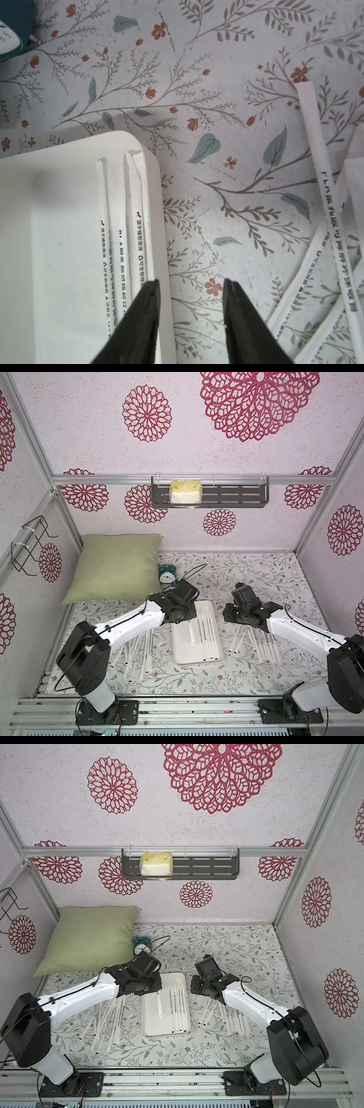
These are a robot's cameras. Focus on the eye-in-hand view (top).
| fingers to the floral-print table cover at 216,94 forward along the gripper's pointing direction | 13.9 centimeters |
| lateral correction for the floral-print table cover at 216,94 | Right |
